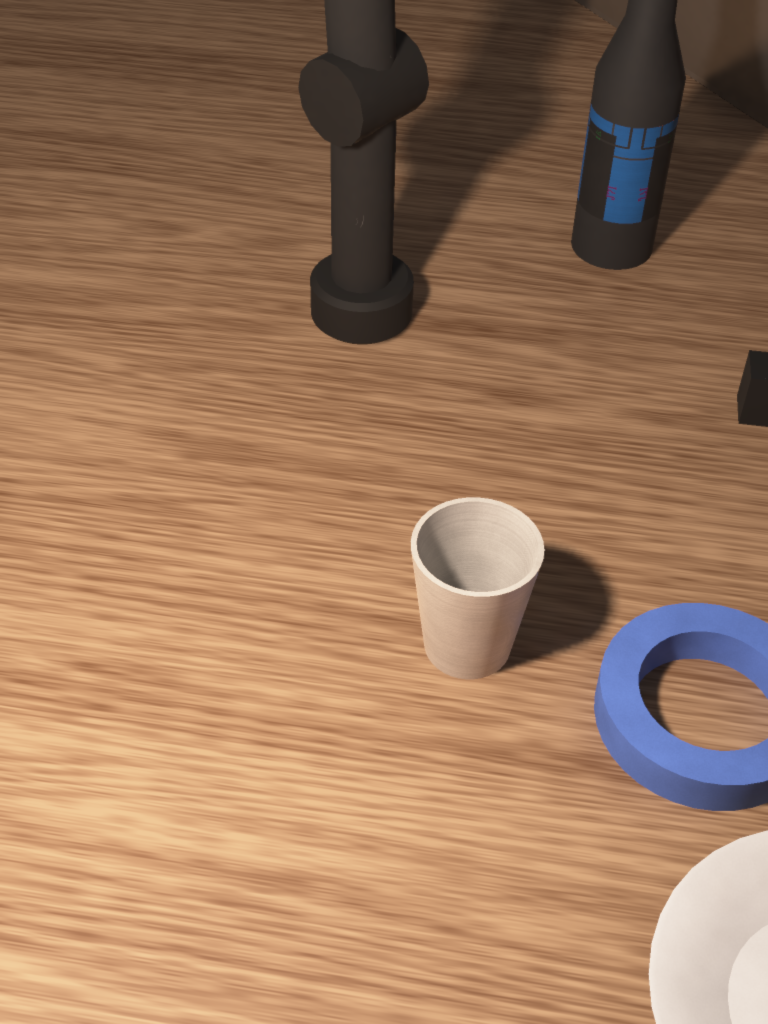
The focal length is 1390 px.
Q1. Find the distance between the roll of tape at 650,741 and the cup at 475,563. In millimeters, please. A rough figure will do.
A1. 134 millimetres

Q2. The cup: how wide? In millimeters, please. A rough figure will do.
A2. 59 millimetres

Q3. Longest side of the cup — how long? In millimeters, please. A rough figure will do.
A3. 98 millimetres

